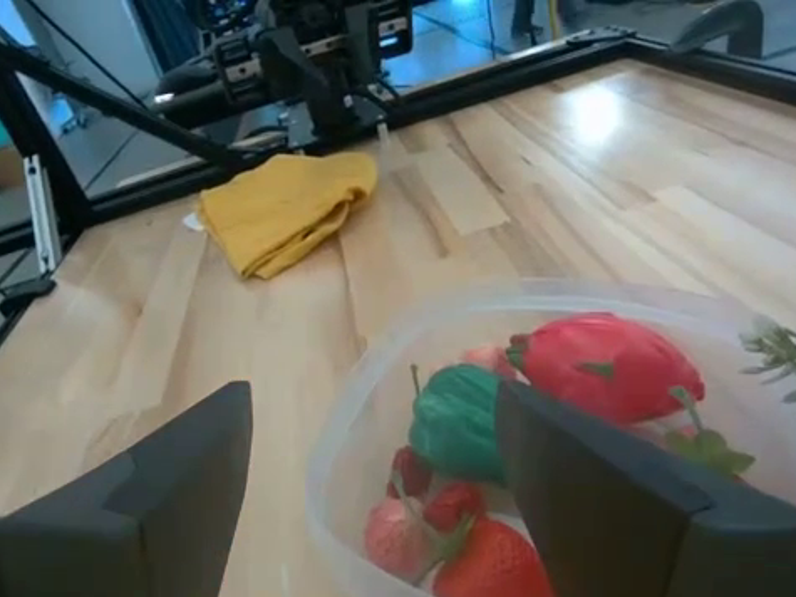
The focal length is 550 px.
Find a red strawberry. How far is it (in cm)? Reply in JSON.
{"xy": [456, 503], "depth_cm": 20.7}
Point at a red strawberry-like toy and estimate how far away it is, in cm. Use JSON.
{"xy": [594, 359], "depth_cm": 22.4}
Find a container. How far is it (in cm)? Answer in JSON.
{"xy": [776, 430], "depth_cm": 22.7}
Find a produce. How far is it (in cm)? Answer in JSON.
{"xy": [411, 468], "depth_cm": 23.2}
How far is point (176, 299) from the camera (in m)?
0.481
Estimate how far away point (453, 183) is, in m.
0.509
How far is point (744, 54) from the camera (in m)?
0.573
